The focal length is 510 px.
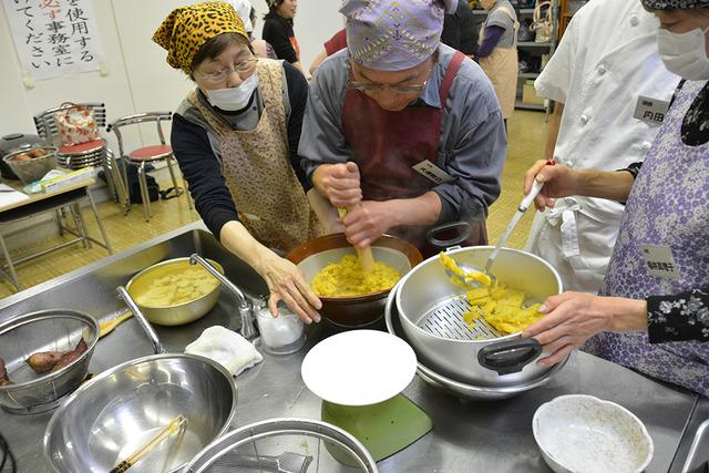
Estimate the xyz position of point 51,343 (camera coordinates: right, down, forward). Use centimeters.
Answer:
(-84, 30, 140)

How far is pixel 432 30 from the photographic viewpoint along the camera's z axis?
1215 mm

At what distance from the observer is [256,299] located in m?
1.54

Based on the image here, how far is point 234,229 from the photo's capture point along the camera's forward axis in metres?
1.47

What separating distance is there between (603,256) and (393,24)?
124cm

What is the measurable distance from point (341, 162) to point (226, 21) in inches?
20.3

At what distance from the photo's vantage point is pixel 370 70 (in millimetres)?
1274

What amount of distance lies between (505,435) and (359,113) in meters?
0.94

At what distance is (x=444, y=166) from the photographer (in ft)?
4.90

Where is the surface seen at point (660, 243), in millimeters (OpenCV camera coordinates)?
(695, 15, 1146)

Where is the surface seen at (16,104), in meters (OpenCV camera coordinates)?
(-2.85, -1.11, 4.25)

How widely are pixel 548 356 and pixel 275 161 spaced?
1.15m

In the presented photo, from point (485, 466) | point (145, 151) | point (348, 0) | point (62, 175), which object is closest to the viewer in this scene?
point (485, 466)

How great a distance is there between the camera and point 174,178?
491cm

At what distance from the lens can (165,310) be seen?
54.4 inches

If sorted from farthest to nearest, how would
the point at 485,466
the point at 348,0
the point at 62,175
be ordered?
the point at 62,175, the point at 348,0, the point at 485,466

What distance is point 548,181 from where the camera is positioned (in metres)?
1.39

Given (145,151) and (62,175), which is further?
(145,151)

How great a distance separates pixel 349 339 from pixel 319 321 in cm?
30

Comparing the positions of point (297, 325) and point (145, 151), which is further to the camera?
point (145, 151)

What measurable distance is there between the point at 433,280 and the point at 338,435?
19.8 inches

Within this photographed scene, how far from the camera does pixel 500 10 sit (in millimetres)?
4684
